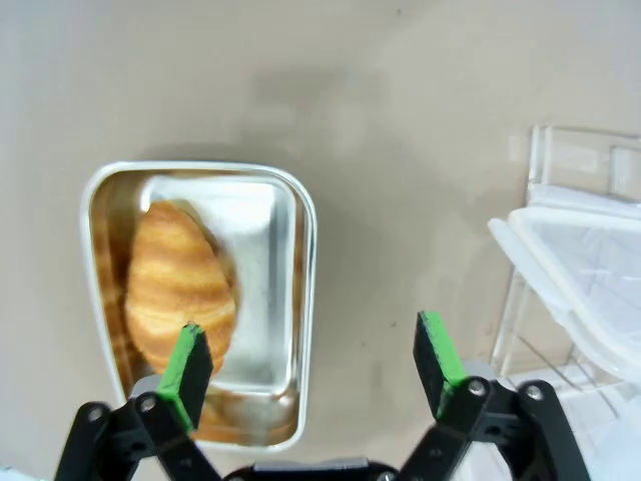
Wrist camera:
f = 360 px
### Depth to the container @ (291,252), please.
0.239 m

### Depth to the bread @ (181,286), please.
0.204 m

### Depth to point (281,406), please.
0.266 m

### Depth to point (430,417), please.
0.285 m

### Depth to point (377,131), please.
0.217 m

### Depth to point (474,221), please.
0.235 m

